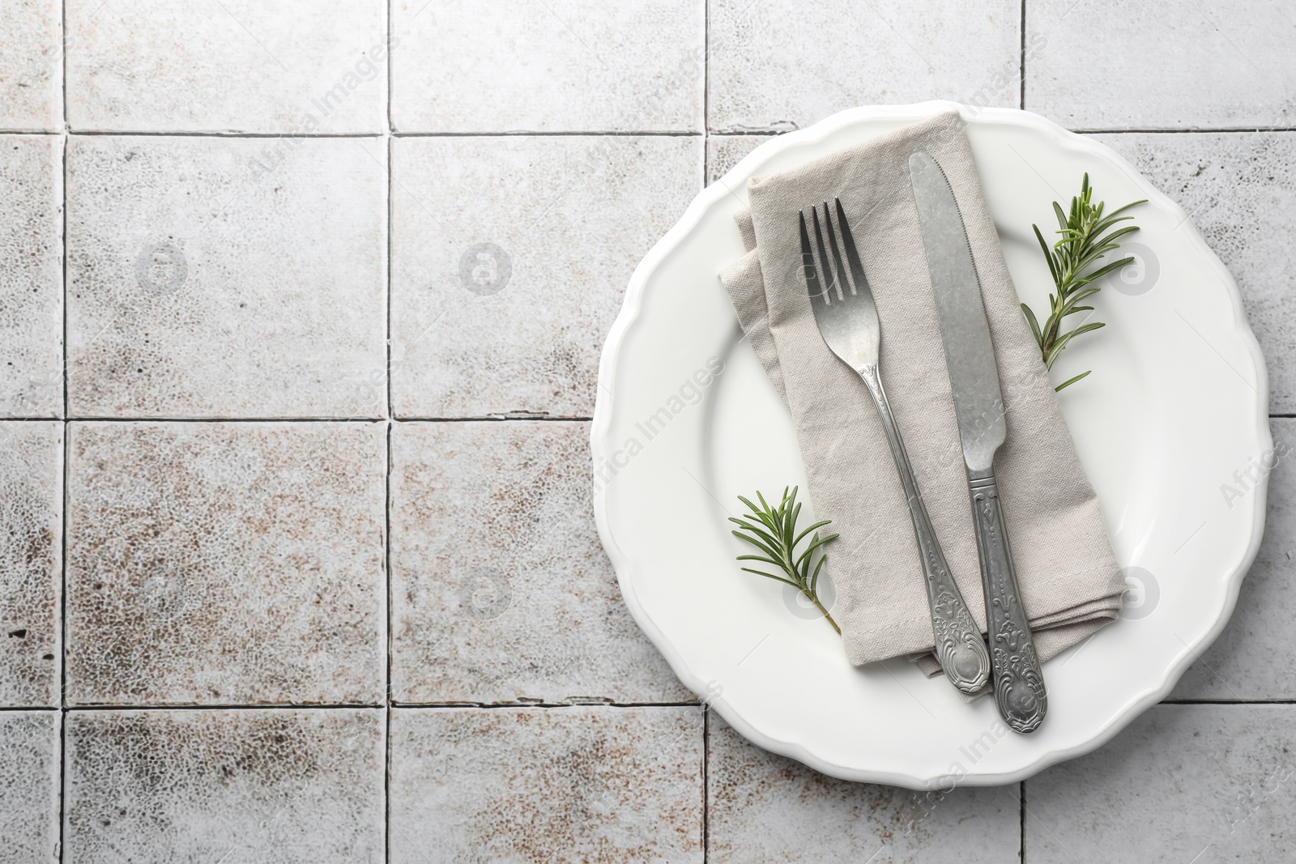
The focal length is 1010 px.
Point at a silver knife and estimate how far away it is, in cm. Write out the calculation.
Position in the image: (978, 440)
Endpoints: (928, 155), (1025, 731)
Size in the image = √((1025 - 928)² + (731 - 155)²) = 584 px
Real size ≈ 23.1 cm
Depth = focal length × real size / size in the image = 1010 × 23.1 / 584 = 40.0 cm
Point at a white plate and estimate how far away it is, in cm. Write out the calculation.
Position in the image: (748, 444)
Endpoints: (608, 543), (1267, 397)
Size in the image = √((1267 - 608)² + (543 - 397)²) = 675 px
Real size ≈ 27.3 cm
Depth = focal length × real size / size in the image = 1010 × 27.3 / 675 = 40.8 cm
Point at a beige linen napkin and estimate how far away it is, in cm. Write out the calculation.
Position in the image: (919, 408)
Endpoints: (818, 159), (1043, 657)
Size in the image = √((1043 - 818)² + (657 - 159)²) = 546 px
Real size ≈ 21.9 cm
Depth = focal length × real size / size in the image = 1010 × 21.9 / 546 = 40.5 cm
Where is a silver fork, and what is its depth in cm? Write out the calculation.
Position in the image: (859, 354)
Endpoints: (813, 210), (976, 688)
Size in the image = √((976 - 813)² + (688 - 210)²) = 505 px
Real size ≈ 20.2 cm
Depth = focal length × real size / size in the image = 1010 × 20.2 / 505 = 40.4 cm
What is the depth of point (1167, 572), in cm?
40.9
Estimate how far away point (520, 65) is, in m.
0.442
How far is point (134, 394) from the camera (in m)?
0.443
